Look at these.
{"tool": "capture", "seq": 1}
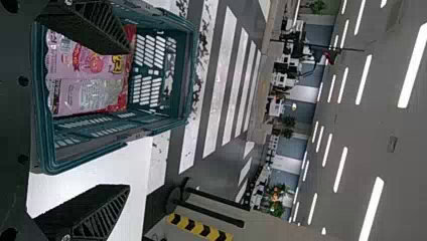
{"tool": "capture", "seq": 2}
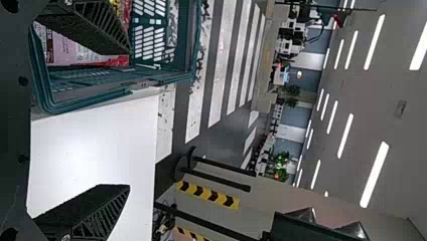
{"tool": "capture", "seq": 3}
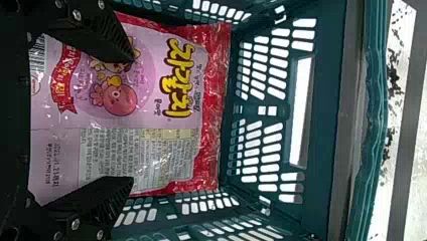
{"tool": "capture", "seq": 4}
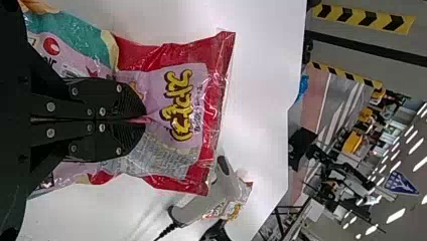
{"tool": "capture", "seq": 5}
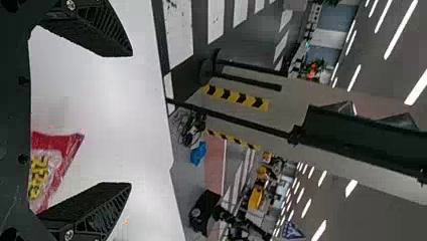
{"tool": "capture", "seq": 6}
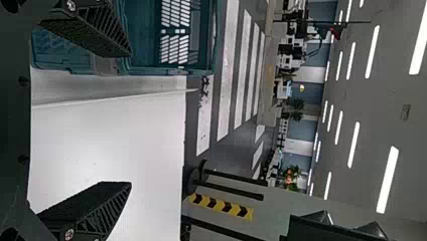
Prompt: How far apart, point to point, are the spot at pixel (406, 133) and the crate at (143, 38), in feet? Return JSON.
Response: {"answer_ft": 13.5}

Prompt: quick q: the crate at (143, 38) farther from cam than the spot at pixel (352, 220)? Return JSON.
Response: {"answer": false}

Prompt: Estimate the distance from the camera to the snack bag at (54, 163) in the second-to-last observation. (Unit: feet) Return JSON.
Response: {"answer_ft": 1.1}

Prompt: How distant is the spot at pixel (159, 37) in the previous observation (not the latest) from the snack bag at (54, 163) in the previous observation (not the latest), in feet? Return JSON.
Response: {"answer_ft": 5.0}

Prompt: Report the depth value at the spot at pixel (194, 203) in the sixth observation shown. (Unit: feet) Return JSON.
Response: {"answer_ft": 8.8}

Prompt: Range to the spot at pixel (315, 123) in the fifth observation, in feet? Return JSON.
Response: {"answer_ft": 4.9}

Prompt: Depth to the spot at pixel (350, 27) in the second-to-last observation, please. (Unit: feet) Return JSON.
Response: {"answer_ft": 40.5}

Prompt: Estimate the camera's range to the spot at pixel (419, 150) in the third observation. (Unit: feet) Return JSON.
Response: {"answer_ft": 7.1}

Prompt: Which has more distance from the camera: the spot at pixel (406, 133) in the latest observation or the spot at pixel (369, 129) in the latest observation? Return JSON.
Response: {"answer": "spot at pixel (369, 129) in the latest observation"}

